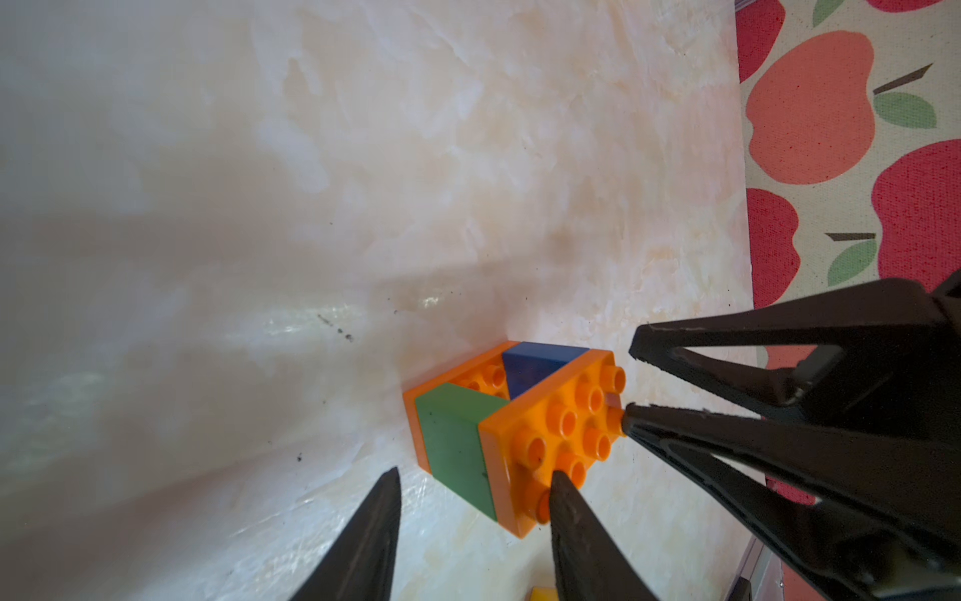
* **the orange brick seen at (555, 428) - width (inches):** 1.3
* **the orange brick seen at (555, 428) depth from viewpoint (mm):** 103
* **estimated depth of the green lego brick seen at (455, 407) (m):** 0.114
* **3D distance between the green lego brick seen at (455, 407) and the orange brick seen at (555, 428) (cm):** 3.3
